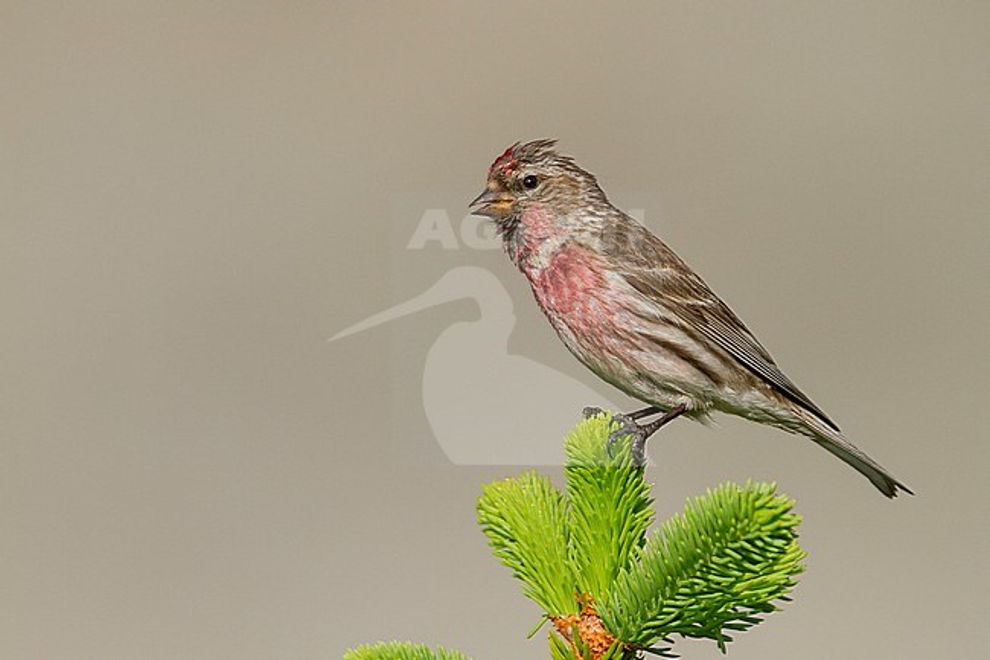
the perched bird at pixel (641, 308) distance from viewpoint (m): 0.448
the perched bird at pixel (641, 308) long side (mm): 120
